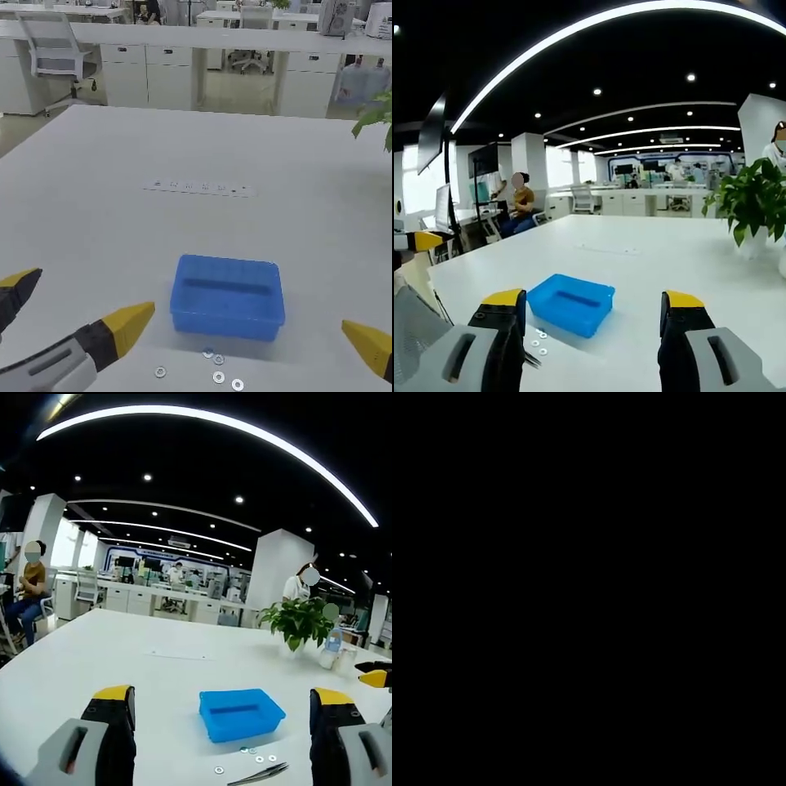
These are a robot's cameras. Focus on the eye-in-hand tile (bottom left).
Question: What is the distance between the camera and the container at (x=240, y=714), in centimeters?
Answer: Roughly 32.0cm

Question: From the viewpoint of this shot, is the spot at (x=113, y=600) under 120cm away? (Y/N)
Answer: N

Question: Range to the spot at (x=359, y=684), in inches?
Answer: Roughly 15.3in

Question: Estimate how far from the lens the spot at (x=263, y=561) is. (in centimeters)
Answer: Roughly 344.0cm

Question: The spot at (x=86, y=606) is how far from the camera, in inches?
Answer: Roughly 102.1in

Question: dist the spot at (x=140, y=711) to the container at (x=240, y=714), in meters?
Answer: Roughly 0.232m

